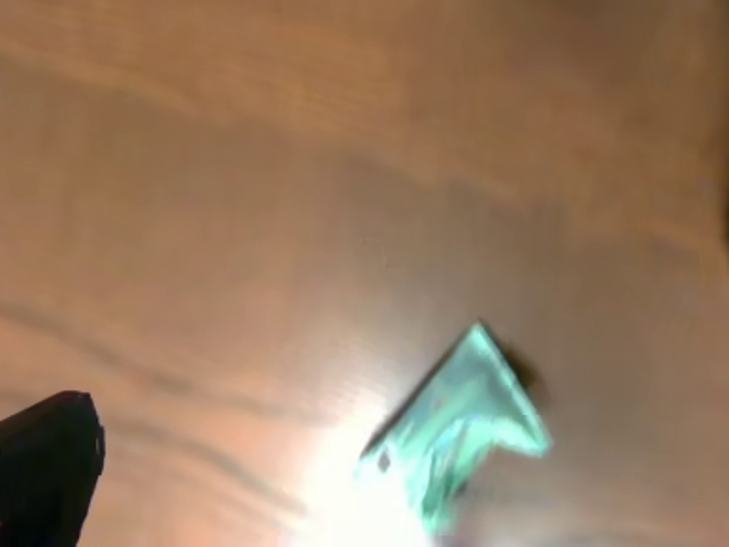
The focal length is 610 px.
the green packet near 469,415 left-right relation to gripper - right
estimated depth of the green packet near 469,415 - 37.0 cm
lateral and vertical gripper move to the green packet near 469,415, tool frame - right by 4.8 cm, down by 20.1 cm
